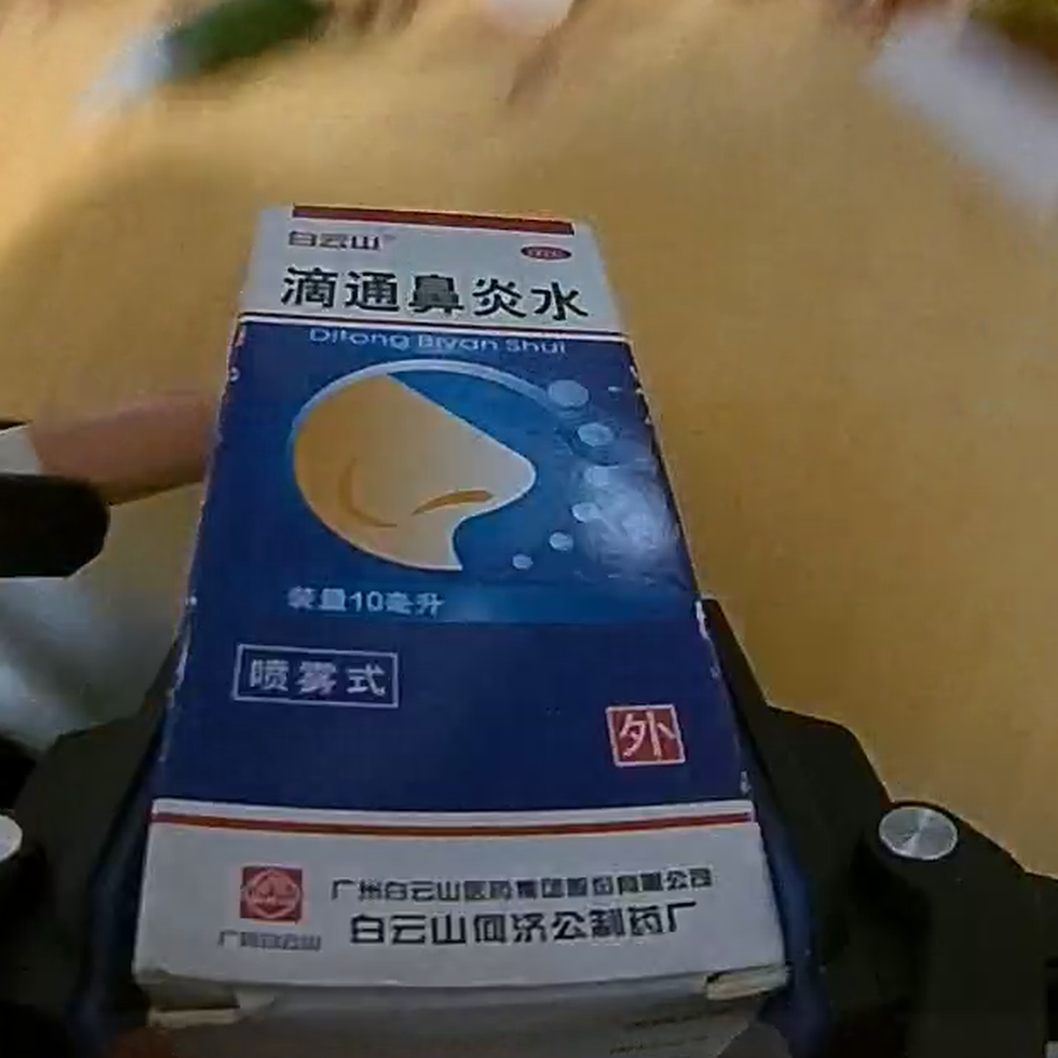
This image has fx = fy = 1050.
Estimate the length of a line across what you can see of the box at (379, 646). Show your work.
Physical size: about 4.9 cm
Endpoints: (181, 646), (711, 646)
Size in pixels = 711 - 181 = 530 px
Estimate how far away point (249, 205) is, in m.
0.26
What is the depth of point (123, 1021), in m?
0.07
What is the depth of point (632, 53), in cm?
33.3
